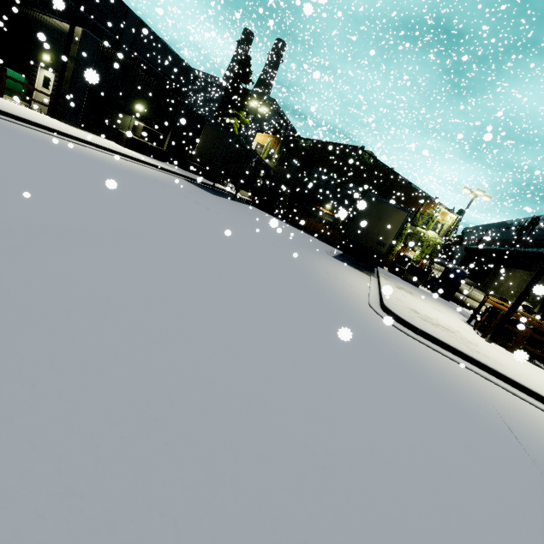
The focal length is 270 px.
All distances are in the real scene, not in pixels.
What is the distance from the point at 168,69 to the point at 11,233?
33.5 metres

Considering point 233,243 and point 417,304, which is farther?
point 417,304

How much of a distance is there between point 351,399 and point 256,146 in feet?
115

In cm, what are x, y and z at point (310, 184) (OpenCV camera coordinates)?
(103, -233, 731)

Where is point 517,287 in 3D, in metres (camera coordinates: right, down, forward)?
(22.17, 1.39, 24.73)

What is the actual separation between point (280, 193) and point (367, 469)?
29.1 meters

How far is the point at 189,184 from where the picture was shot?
60.6 ft

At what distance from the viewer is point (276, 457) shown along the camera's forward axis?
2176 millimetres

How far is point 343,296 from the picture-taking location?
8.37 metres

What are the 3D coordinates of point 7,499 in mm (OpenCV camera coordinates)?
(-1270, 1094, 1318)

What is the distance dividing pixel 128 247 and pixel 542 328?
14.9 m

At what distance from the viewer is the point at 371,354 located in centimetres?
509

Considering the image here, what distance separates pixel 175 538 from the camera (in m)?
1.46

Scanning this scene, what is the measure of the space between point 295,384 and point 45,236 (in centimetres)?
384

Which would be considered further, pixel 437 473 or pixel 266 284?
pixel 266 284

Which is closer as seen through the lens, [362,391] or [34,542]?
[34,542]

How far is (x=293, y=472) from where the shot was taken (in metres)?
2.13

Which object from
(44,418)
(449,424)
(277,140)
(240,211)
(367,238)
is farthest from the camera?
(277,140)

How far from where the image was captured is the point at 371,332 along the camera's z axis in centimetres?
629

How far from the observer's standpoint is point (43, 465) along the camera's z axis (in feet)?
4.91

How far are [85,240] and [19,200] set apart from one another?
1406mm

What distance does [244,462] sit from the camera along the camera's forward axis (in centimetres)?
202

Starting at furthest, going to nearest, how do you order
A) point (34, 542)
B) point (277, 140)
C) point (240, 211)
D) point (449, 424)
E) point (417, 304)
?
point (277, 140)
point (240, 211)
point (417, 304)
point (449, 424)
point (34, 542)
